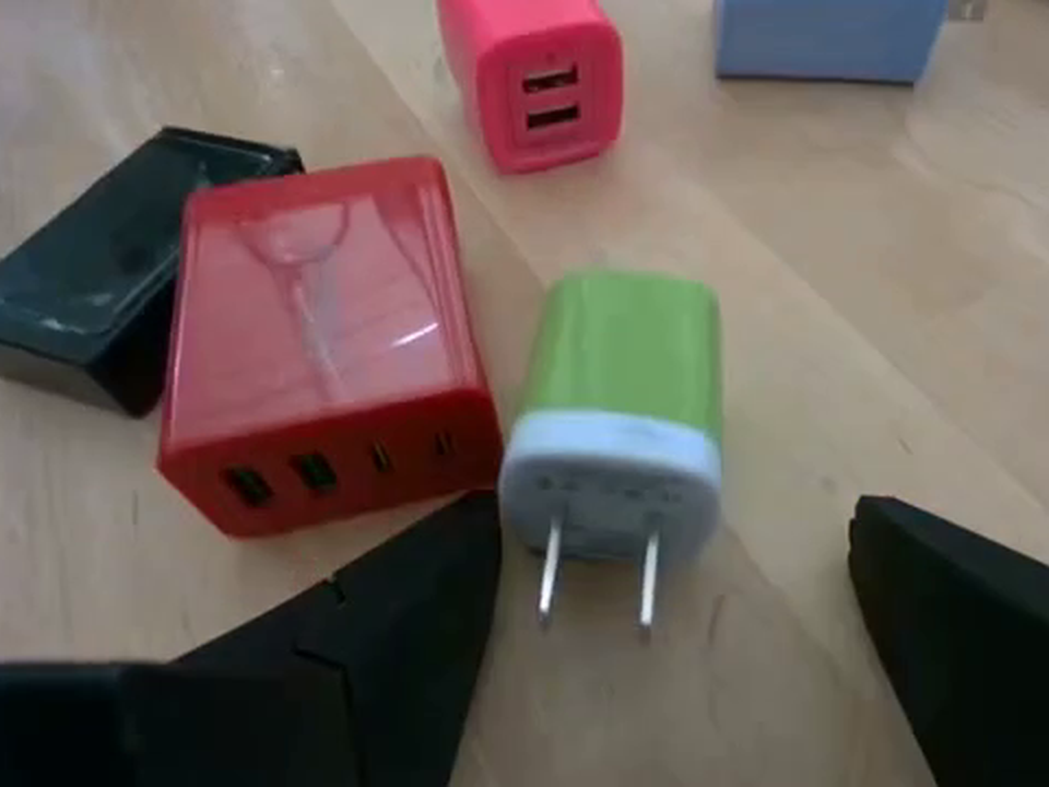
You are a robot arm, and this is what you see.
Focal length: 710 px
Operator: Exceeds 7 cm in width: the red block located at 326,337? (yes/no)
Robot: No.
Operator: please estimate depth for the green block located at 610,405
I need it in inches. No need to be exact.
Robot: Roughly 3 in.
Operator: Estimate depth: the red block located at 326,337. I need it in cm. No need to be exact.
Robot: Roughly 10 cm.
